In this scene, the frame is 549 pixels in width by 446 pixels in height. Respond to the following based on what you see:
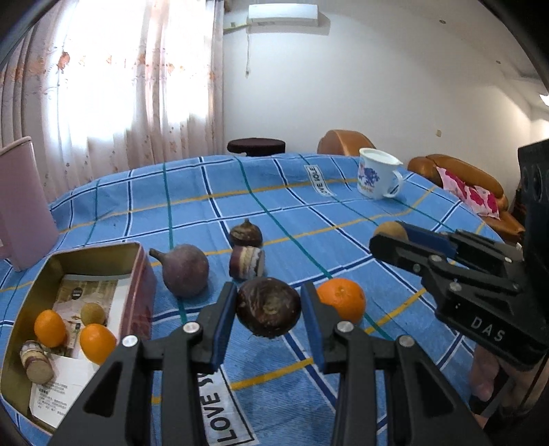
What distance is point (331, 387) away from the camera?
4.66 inches

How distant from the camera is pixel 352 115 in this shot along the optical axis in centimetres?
205.7

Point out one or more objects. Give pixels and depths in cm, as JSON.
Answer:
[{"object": "dark brown round fruit", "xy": [268, 307], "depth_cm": 10.8}, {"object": "orange", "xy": [341, 302], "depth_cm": 15.4}, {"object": "blue checked cloth", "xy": [275, 206], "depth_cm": 35.8}, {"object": "open tin", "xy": [137, 271], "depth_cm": 15.8}, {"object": "tan fruit", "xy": [389, 231], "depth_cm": 13.0}]

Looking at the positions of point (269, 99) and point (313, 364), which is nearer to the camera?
point (313, 364)

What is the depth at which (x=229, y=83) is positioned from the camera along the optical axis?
203.1cm

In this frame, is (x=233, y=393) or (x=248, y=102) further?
(x=248, y=102)

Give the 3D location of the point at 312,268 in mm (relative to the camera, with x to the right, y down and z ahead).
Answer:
(50, 38, 233)

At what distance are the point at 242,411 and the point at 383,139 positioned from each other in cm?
281.0

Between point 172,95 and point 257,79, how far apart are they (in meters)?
1.207

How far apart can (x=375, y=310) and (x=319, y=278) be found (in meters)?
0.070

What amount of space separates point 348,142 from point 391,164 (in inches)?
42.84

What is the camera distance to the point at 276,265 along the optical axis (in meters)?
0.237

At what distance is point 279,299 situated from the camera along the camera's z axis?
113 mm

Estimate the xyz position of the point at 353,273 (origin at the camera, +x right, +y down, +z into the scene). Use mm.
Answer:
(98, 44, 225)

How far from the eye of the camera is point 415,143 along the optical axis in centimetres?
204.2

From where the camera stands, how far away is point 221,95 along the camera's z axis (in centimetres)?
195.7

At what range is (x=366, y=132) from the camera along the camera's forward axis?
6.978 ft

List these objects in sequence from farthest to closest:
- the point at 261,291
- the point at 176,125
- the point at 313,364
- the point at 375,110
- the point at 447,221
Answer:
the point at 375,110 → the point at 176,125 → the point at 447,221 → the point at 313,364 → the point at 261,291
